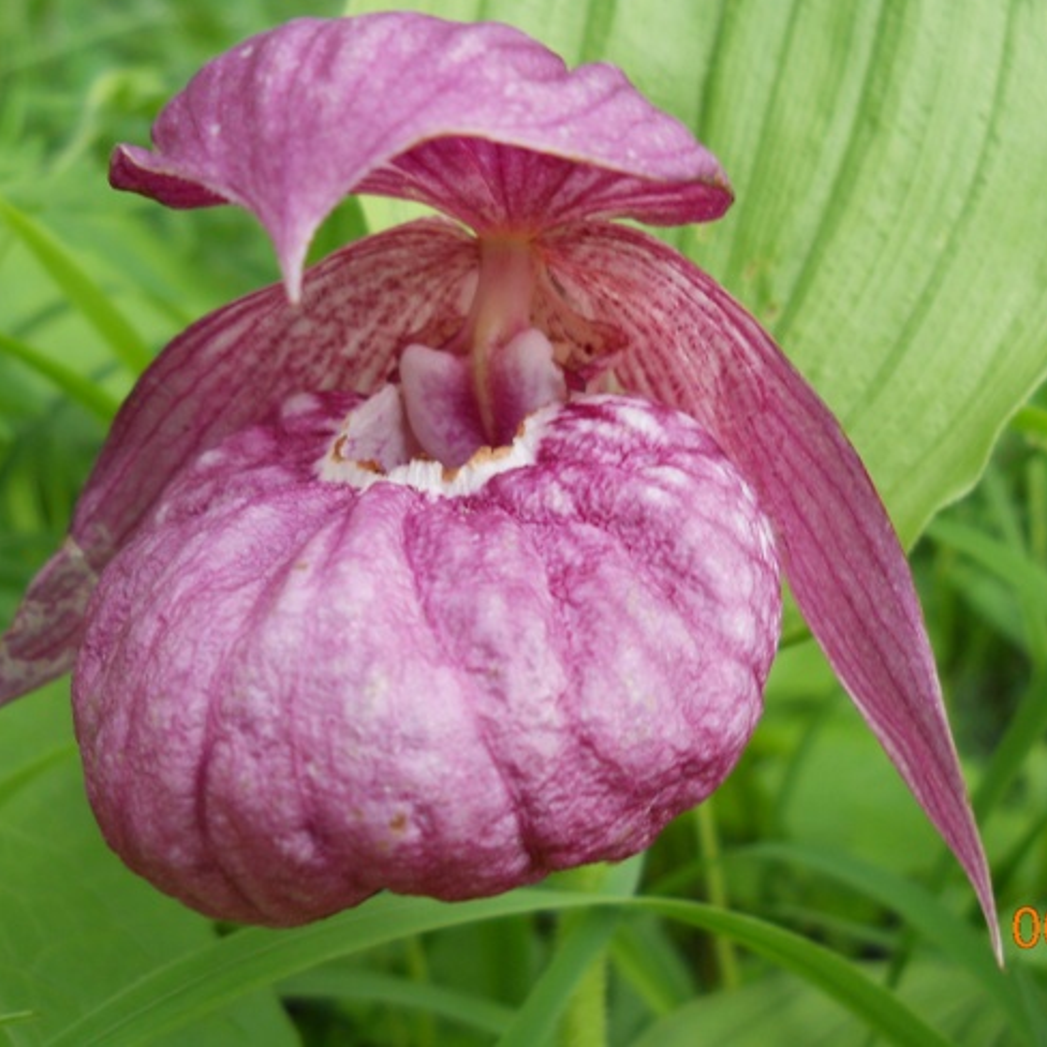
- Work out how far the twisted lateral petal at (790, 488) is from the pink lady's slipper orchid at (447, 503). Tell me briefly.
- approx 1.2 in
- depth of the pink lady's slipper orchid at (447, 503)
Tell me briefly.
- Approximately 6.3 in.
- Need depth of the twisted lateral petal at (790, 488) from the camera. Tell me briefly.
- Estimated at 6.9 in.
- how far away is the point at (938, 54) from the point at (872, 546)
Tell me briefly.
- ~1.8 in
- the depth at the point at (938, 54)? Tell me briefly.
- Depth: 7.2 in.
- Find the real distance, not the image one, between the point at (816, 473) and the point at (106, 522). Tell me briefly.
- Looks like 2.5 in.
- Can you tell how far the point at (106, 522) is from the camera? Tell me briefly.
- Its depth is about 7.3 in.
